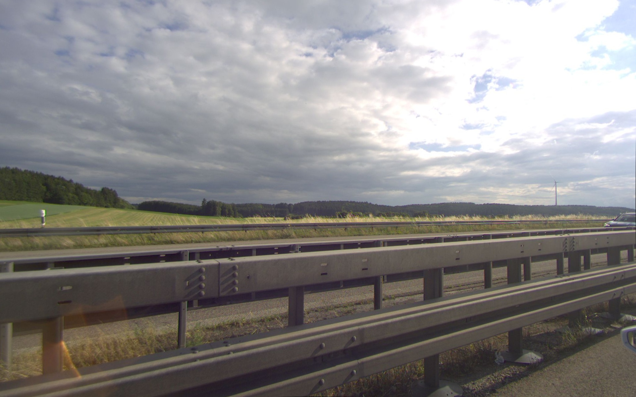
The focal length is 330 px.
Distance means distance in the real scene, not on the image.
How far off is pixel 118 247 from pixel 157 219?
143 inches

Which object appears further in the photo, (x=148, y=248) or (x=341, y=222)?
(x=341, y=222)

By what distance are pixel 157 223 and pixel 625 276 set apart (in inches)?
578

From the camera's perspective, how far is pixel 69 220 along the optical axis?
45.2 ft

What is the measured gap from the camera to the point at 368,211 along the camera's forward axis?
71.6 feet

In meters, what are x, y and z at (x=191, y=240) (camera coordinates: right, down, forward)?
(-5.51, 1.64, 13.91)

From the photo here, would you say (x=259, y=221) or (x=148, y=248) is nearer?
(x=148, y=248)

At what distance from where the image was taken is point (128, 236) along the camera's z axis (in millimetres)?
13427

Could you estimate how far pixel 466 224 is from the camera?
24.2 meters

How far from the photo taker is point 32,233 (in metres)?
11.9

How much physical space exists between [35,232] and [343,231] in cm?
1345

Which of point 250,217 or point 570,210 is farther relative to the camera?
point 570,210

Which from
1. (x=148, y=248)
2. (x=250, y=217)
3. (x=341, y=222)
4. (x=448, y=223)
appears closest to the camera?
(x=148, y=248)

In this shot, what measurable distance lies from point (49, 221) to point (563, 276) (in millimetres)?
17795

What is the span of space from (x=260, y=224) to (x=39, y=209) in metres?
8.63

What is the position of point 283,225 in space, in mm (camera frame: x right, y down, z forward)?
(-1943, 1215, 17049)

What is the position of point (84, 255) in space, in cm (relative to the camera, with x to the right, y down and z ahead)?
(-702, 155, 970)

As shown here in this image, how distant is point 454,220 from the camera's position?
23.9m

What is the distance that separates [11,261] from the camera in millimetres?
8629

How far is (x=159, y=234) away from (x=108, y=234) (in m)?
1.86

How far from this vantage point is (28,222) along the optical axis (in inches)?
487

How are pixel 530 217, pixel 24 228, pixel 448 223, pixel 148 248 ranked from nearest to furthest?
pixel 148 248 < pixel 24 228 < pixel 448 223 < pixel 530 217

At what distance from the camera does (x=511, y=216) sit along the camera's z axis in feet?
89.6
